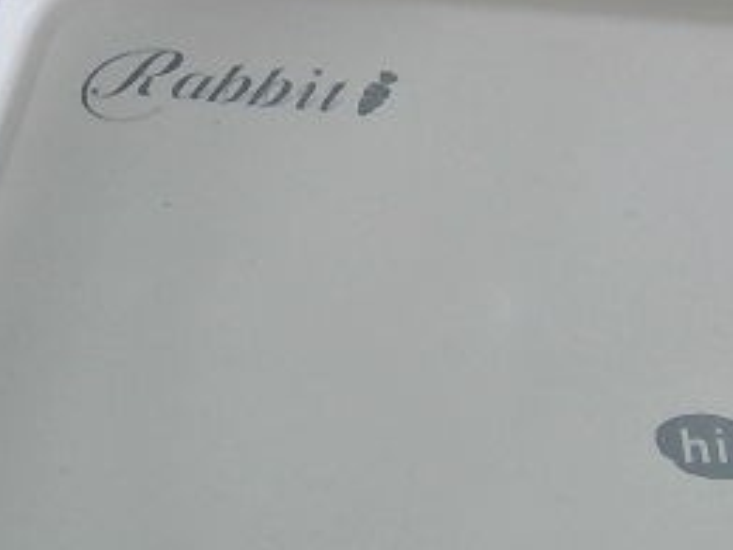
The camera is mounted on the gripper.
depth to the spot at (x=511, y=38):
37.4 centimetres.
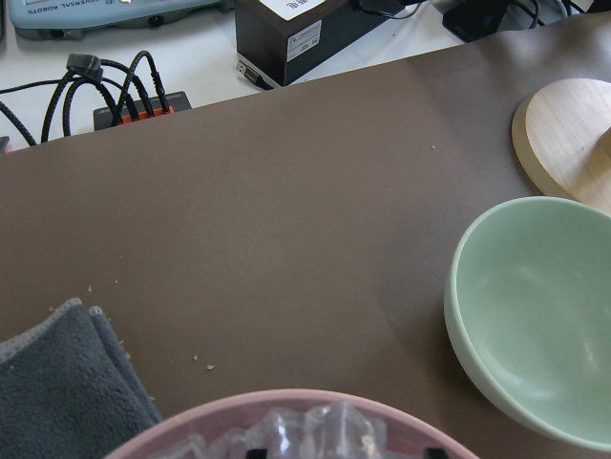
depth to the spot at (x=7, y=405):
22.3 centimetres.
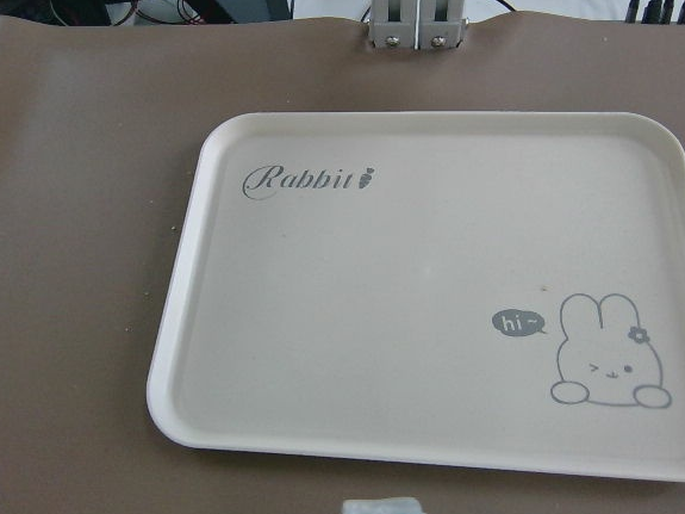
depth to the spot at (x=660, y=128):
34.7 centimetres.
